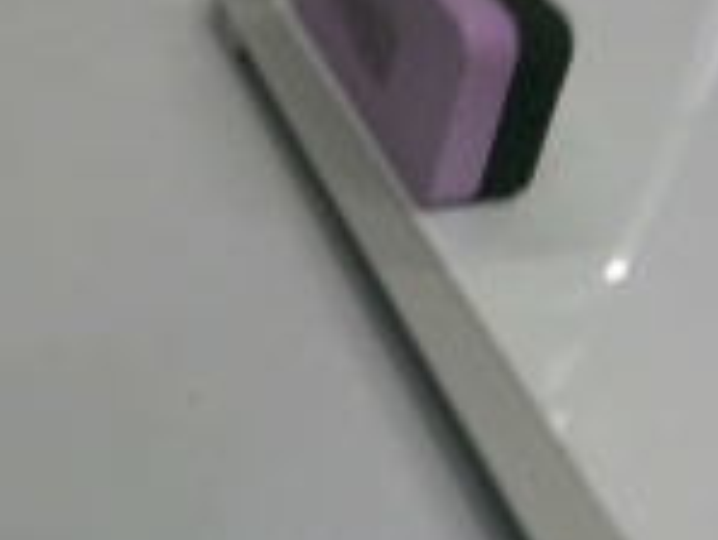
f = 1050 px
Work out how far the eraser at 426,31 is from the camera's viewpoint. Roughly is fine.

24 centimeters

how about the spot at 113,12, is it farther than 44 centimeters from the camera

No

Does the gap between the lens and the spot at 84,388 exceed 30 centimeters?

No

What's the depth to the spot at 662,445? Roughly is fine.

22 centimeters

